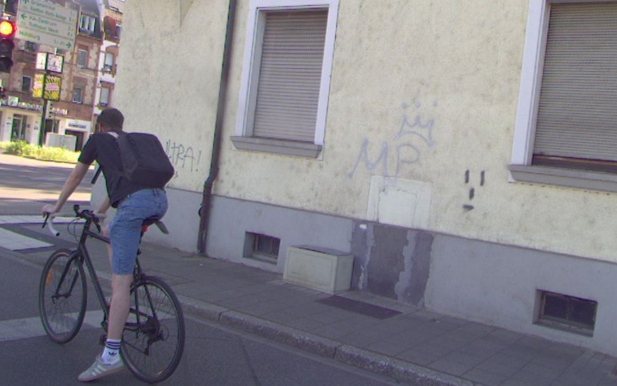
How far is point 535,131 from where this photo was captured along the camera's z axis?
6684 mm

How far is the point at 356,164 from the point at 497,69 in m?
2.04

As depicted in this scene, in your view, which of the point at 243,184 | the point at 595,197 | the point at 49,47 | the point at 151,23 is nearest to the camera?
the point at 595,197

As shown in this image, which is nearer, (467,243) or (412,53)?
(467,243)

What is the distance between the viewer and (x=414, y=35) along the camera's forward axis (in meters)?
7.42

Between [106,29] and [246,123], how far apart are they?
65395 mm

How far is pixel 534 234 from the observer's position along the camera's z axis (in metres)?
6.53

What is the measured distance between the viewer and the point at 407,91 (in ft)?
24.4

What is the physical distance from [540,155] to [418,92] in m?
1.58

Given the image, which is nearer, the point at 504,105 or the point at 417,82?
the point at 504,105

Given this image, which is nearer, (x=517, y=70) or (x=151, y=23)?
(x=517, y=70)

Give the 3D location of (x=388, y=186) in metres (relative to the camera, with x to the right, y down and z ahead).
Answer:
(0.98, -0.08, 7.58)

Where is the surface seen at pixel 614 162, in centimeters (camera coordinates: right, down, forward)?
(314, -30, 626)

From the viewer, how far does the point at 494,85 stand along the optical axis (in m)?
6.81

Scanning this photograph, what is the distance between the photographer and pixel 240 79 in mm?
9014

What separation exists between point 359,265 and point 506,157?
2.18 metres

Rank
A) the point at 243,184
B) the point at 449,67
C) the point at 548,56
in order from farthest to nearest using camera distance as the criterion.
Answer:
the point at 243,184, the point at 449,67, the point at 548,56

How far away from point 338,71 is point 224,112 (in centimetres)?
194

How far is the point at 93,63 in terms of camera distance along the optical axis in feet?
222

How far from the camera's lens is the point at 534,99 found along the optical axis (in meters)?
6.58

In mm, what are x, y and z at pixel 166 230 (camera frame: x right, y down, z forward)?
(-964, 250, 4473)

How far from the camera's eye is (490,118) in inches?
270

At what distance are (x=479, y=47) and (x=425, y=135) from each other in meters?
1.15
